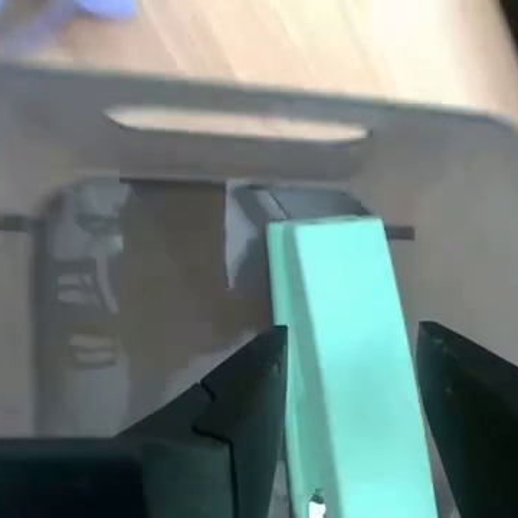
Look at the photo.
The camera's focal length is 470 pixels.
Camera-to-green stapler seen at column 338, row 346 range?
Around 4.1 inches.
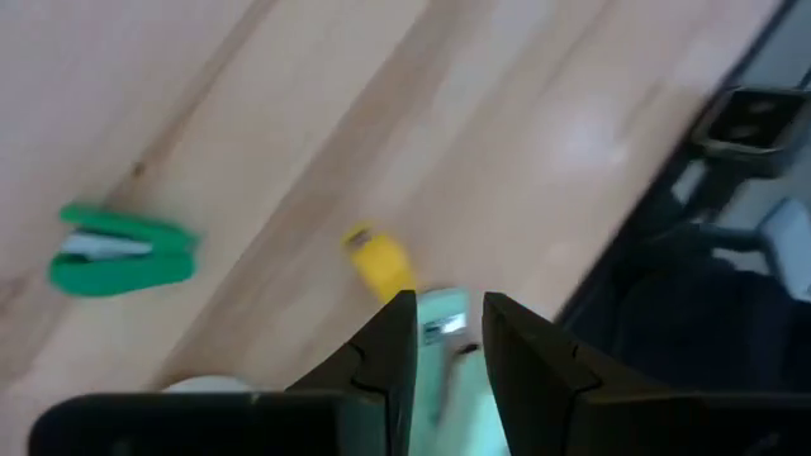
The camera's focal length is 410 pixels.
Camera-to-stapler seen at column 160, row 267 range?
Around 5.0 inches.
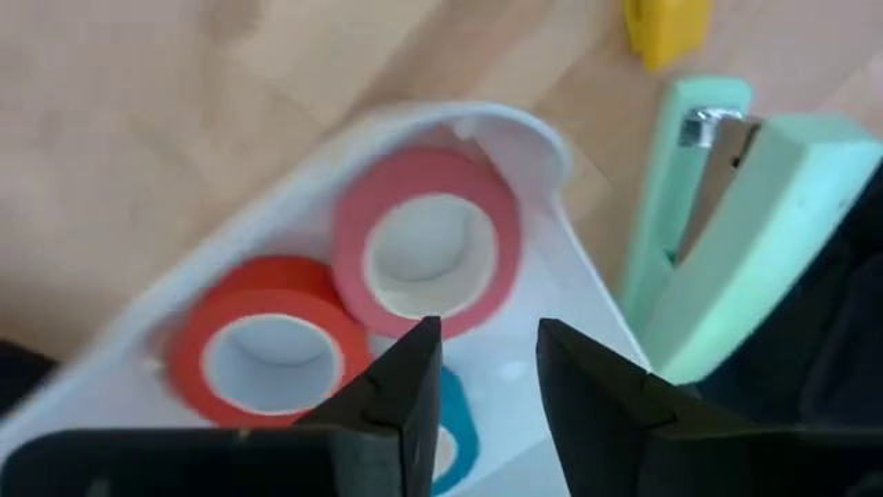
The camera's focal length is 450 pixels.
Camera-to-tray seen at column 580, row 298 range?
Around 7.2 inches.
